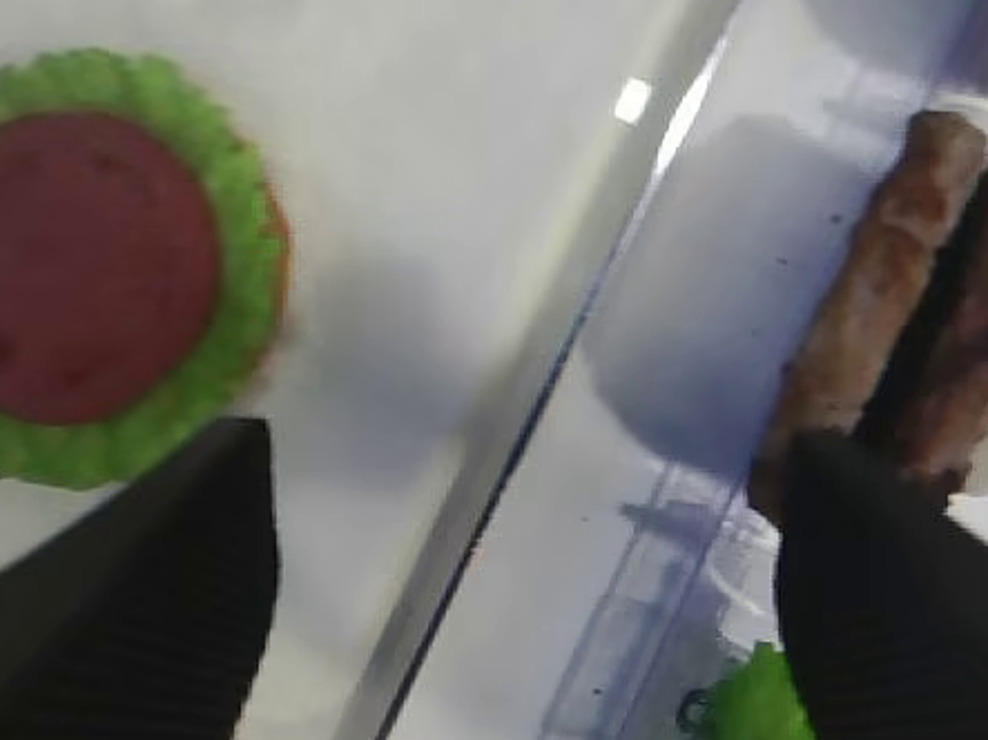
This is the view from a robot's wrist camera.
How far left/right must the TCP travel to sit in line with the red slice?
A: right: 12.2 cm B: left: 12.2 cm

B

Going 6.9 cm along the direction the fingers point: short of the red slice still?
A: Yes B: No

A

